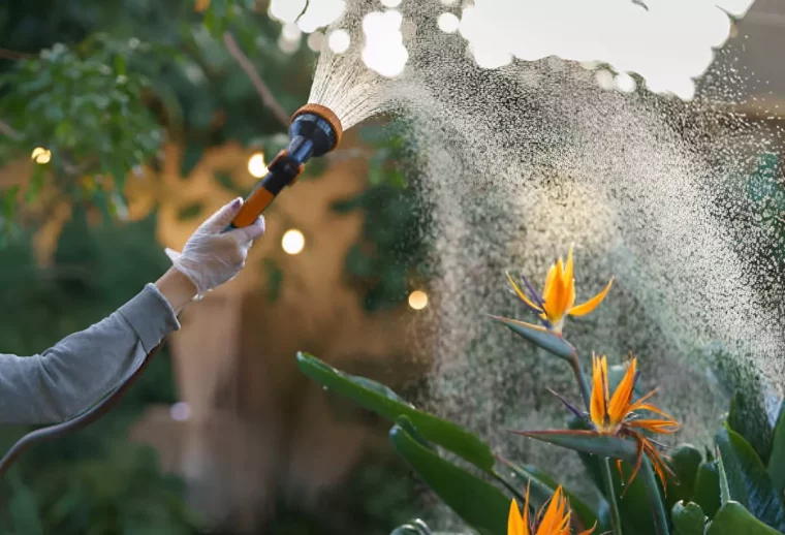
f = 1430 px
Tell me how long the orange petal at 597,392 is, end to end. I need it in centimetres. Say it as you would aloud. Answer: Eight centimetres
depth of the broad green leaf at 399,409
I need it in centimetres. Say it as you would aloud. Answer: One hundred ninety centimetres
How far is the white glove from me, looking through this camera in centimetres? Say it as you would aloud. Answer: One hundred fifty-eight centimetres
